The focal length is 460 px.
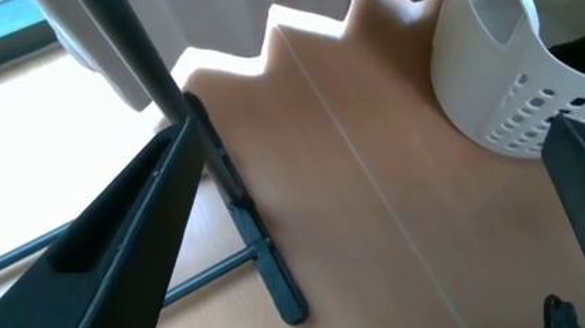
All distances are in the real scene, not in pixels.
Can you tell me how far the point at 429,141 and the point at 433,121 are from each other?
40 mm

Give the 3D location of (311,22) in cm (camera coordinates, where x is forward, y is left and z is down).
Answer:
(87.8, -3.8, -27.1)

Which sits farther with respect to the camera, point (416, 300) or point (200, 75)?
point (200, 75)

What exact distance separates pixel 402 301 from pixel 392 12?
53.6cm

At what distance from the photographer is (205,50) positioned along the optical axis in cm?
80.6

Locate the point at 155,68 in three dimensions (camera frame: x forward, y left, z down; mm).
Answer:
(342, 97, -68)

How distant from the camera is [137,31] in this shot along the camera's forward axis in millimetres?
304

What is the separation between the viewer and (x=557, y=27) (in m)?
0.821

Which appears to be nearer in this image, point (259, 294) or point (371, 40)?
point (259, 294)

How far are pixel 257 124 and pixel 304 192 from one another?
0.148 meters

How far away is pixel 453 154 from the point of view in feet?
2.544

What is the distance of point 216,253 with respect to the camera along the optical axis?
73.4 centimetres

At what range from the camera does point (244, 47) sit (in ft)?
2.578

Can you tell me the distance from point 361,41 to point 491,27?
0.329 metres

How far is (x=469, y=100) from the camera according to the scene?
0.662 metres

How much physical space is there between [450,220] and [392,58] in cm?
31.6

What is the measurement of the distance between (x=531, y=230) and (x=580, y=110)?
0.912ft

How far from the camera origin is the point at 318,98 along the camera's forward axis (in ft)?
2.707

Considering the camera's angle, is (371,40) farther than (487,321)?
Yes

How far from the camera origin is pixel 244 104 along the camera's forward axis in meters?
0.829

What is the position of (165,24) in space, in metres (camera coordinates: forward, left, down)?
(0.723, 0.191, -0.212)
